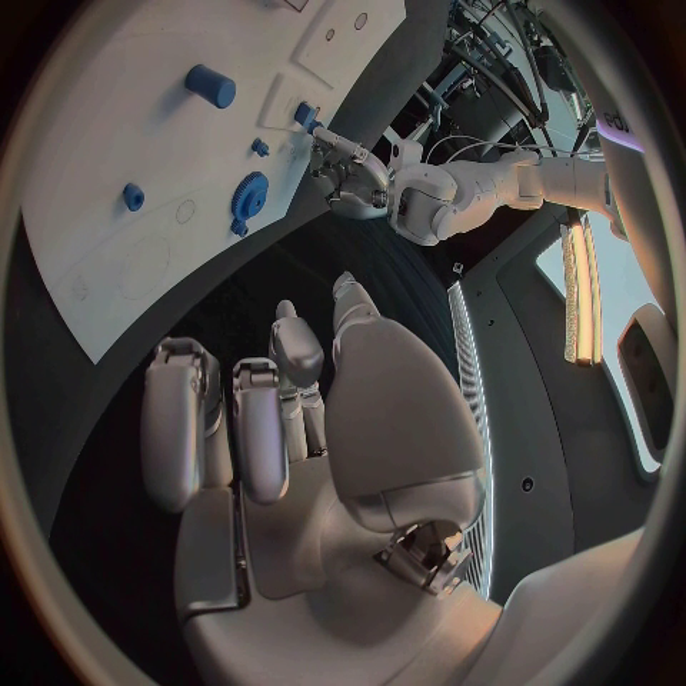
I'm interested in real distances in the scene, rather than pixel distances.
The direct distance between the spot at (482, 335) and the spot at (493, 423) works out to 85.8 cm.
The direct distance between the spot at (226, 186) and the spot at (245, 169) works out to 3.0 cm.
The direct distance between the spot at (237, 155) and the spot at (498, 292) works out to 260.1 cm.
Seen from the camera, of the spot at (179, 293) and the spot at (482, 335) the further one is the spot at (482, 335).
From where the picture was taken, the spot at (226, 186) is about 18.0 cm away.
